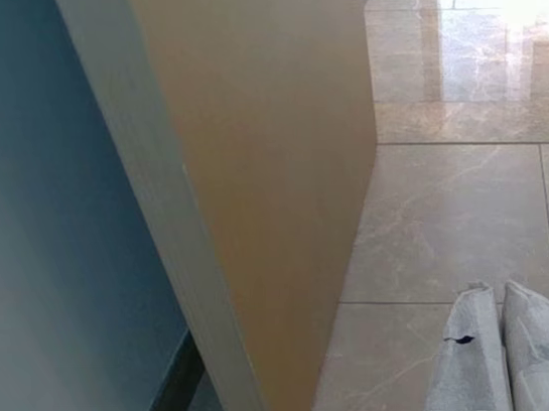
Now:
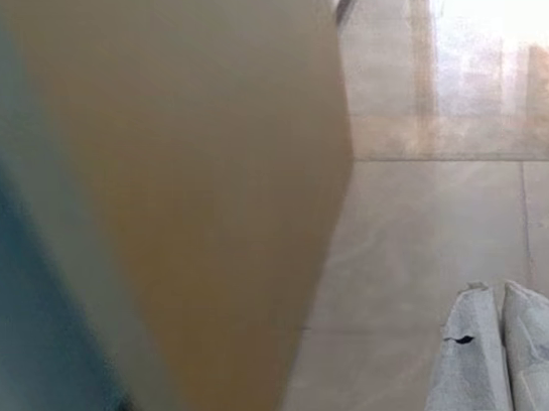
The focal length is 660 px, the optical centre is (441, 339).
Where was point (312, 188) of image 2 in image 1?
[345, 168]
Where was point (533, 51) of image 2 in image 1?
[544, 41]
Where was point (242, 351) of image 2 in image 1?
[292, 314]
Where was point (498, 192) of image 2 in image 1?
[518, 175]
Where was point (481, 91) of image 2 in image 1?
[496, 78]
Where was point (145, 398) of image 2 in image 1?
[215, 349]
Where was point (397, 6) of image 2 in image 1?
out of view
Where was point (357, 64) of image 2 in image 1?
[374, 55]
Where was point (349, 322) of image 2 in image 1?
[382, 296]
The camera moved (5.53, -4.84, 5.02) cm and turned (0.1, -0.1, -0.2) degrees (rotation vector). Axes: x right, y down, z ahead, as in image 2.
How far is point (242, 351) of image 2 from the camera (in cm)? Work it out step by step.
In image 1: (292, 314)
Lens distortion: small
Without the rotation = (292, 314) rotated by (-0.1, 0.1, 0.2) degrees = (293, 315)
Disparity in x = 293 - 242 = 51 px
Pixels from centre = 293 - 441 = -148 px
Depth = (focal length × move right - pixels from centre × move ahead) / disparity = (660 × 5.53 - (-148) × 5.02) / 51 = (3649.8 - (-742.96)) / 51 = 4392.76 / 51 = 86.1 cm
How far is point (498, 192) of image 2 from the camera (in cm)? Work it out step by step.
In image 1: (518, 175)
Lens distortion: small
Without the rotation = (518, 175) rotated by (-0.1, 0.1, 0.2) degrees = (520, 176)
Disparity in x = 520 - 498 = 22 px
Pixels from centre = 520 - 441 = 79 px
Depth = (focal length × move right - pixels from centre × move ahead) / disparity = (660 × 5.53 - 79 × 5.02) / 22 = (3649.8 - 396.58) / 22 = 3253.22 / 22 = 147.9 cm
